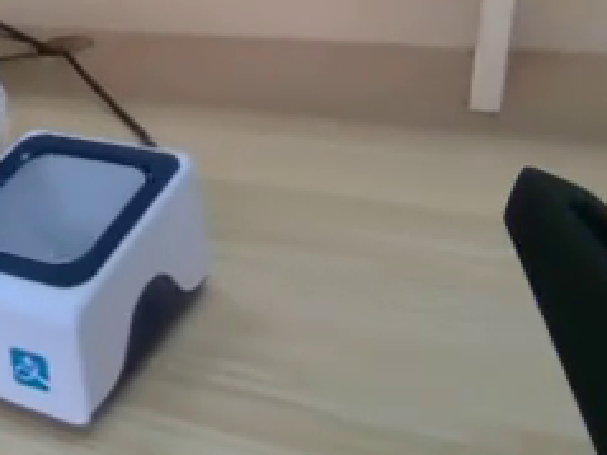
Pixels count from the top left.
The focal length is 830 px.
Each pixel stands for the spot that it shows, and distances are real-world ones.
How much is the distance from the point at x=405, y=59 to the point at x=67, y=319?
Approximately 392 millimeters.
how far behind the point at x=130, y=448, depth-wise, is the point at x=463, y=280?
89 millimeters.
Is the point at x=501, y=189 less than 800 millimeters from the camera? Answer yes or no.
yes
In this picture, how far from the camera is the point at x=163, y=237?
344 millimeters or so.
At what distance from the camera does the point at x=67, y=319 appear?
Roughly 289 millimeters.
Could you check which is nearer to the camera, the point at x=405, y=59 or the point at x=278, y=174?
The closer one is the point at x=278, y=174.
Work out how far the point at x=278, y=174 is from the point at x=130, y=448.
Around 216 millimeters, point to point.
